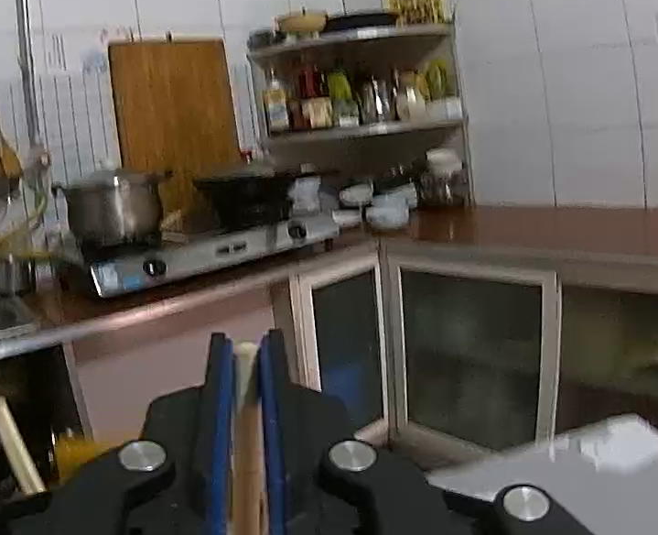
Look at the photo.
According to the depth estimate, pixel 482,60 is 6.0 ft from the camera.
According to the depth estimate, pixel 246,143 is 6.4 ft from the camera.
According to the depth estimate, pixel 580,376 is 4.1 ft from the camera.
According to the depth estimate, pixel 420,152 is 6.7 ft from the camera.
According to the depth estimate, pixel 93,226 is 4.2 ft from the camera.
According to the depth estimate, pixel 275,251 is 4.7 ft from the camera.
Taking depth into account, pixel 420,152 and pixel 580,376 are 3.6 ft apart.
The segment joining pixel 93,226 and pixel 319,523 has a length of 4.3 ft.
